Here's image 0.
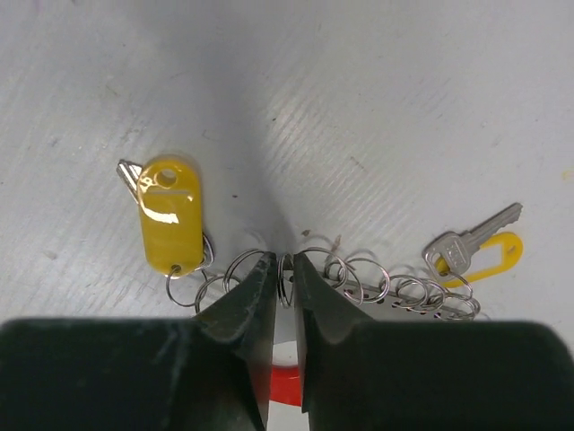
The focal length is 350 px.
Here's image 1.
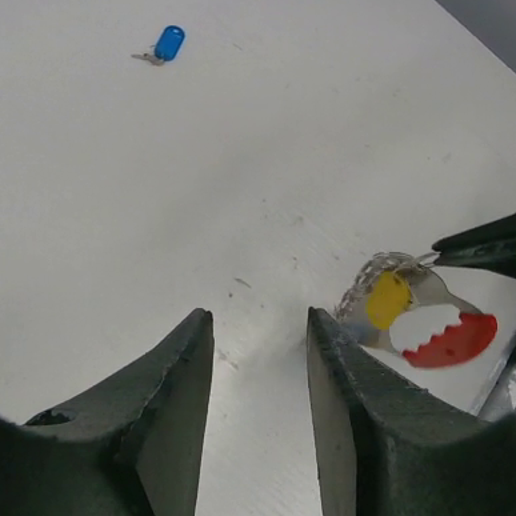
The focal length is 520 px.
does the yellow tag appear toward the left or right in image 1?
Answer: Right
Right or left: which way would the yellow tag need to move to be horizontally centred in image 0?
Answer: Right
